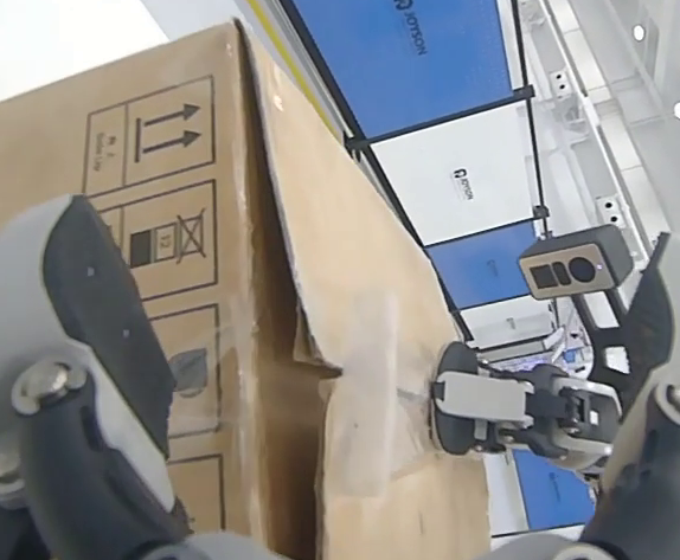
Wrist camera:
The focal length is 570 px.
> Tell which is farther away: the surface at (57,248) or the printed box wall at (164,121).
The printed box wall at (164,121), I'd say.
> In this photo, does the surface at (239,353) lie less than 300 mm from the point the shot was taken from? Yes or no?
Yes
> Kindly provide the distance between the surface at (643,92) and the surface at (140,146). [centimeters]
About 989.0 cm, straight-line.
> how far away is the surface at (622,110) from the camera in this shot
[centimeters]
829.7 cm or so.
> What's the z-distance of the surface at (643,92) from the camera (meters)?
I'd say 8.298 m.
